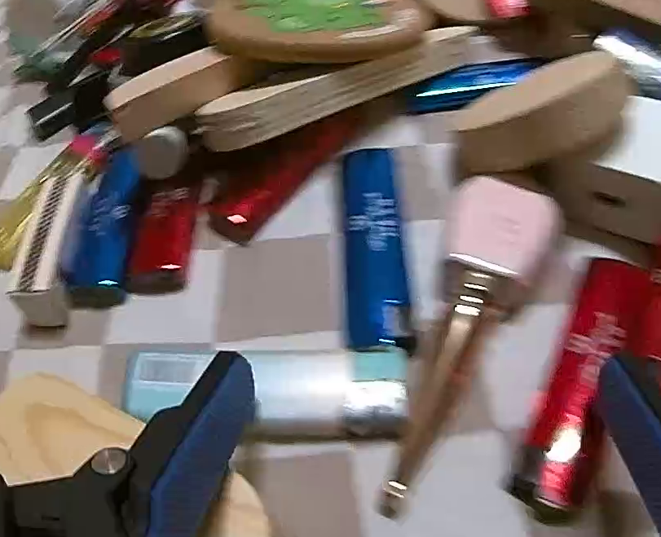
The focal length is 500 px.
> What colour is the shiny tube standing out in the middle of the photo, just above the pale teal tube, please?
Metallic blue.
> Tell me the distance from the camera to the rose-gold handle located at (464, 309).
13.4 cm
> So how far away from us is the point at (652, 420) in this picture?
7.5 cm
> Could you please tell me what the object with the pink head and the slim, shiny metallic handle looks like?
It looks like a small hairbrush or cosmetic brush with a slender, tapering handle.
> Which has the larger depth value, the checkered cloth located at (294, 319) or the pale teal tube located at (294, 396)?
The checkered cloth
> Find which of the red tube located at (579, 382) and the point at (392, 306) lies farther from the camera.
The point at (392, 306)
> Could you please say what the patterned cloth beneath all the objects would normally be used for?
Covering a surface, such as a table or bed.
